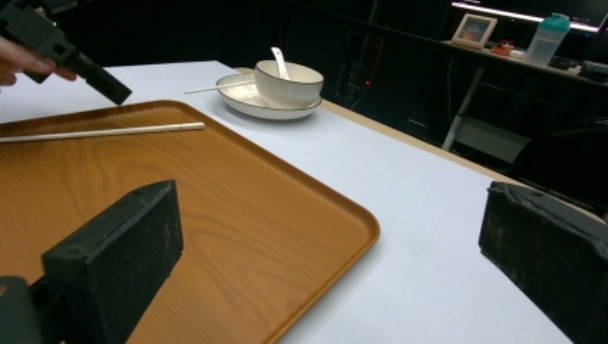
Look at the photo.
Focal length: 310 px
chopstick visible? Yes.
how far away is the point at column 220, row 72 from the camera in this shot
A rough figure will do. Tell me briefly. It's roughly 705 mm from the lens.
